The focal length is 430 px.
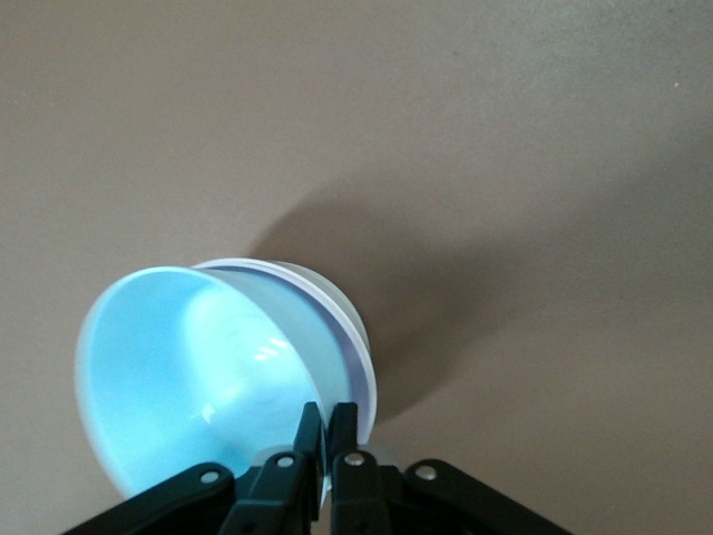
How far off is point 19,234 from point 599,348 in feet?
1.07

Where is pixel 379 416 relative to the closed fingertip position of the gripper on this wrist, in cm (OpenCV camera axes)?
(2.2, 2.0, 7.1)

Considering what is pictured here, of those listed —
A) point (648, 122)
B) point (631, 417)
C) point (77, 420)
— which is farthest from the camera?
point (77, 420)

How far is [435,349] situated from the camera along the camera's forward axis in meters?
0.22

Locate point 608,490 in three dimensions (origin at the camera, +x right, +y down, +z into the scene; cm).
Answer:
(12.8, 11.3, 21.8)

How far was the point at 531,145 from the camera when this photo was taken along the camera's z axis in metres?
0.19

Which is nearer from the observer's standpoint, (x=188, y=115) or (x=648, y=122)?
(x=648, y=122)

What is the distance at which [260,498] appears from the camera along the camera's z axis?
0.315ft

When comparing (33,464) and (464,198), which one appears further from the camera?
(33,464)

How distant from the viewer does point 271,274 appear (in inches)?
6.96

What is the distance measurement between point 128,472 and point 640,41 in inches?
10.81

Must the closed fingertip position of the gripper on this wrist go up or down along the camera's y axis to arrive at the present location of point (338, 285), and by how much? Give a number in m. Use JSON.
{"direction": "up", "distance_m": 0.051}

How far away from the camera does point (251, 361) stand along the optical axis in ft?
0.66

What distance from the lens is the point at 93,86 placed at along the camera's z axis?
0.22m

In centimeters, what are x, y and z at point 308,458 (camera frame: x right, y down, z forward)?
(-1.5, 5.4, 12.2)

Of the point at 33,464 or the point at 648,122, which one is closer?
the point at 648,122

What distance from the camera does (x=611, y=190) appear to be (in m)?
0.19

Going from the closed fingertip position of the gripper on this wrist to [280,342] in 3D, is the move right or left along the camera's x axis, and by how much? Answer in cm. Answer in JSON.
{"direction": "left", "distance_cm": 2.6}

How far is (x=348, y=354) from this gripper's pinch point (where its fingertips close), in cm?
2.9

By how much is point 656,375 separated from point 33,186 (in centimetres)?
34.3

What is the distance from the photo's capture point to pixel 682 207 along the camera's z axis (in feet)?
0.60

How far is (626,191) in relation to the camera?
0.615ft

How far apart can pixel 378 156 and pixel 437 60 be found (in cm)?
4.9

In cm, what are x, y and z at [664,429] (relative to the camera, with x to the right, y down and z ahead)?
(14.7, 7.8, 20.6)

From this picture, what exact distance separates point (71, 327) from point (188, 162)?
13.0 cm

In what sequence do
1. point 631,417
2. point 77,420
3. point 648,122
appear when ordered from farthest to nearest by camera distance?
point 77,420, point 631,417, point 648,122

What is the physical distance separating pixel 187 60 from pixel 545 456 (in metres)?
0.27
